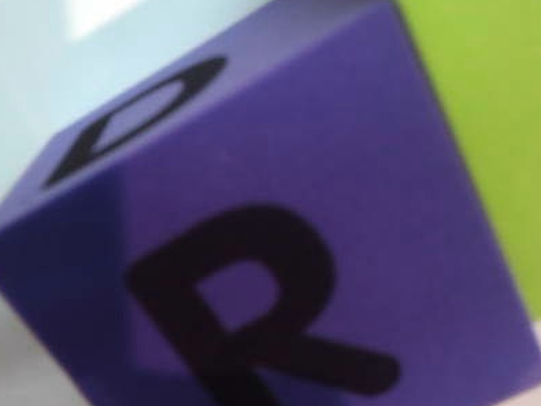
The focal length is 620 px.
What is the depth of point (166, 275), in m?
0.068
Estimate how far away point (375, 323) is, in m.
0.071
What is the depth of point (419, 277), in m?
0.070
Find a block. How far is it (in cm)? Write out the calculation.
Position in the image: (252, 257)
Edge pixels: (53, 353), (462, 164)
Span in pixels = √((462 − 53)² + (353 − 164)²) = 451 px
Physical span ≈ 4.9 cm
Distance from the camera = focal length × physical span ÷ span in pixels = 620 × 4.9 ÷ 451 = 6.7 cm
